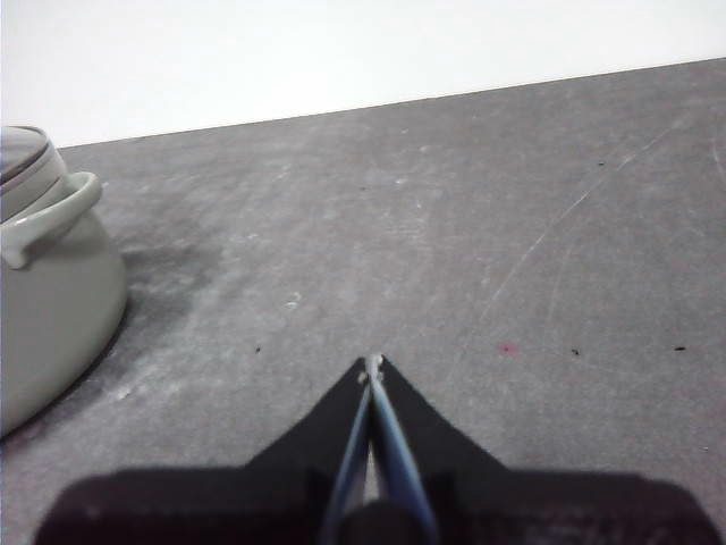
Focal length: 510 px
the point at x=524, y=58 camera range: 27.2 in
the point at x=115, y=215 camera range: 22.7 in
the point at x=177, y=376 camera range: 13.0 in
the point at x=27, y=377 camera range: 11.4 in
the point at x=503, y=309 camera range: 12.8 in
